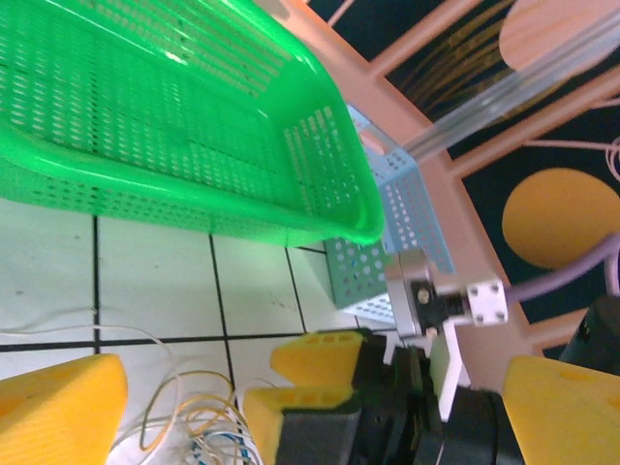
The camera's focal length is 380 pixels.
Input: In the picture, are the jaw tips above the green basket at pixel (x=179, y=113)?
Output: No.
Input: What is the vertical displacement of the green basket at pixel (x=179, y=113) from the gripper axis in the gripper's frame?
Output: In the wrist view, the vertical jog that puts the tool tip in line with the green basket is 1.1 cm up.
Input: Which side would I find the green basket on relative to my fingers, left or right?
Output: Relative to the gripper, the green basket is on the left.
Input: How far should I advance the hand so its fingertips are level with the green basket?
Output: Along the gripper's pointing direction, the green basket lies ahead of the fingertips by 32.5 cm.
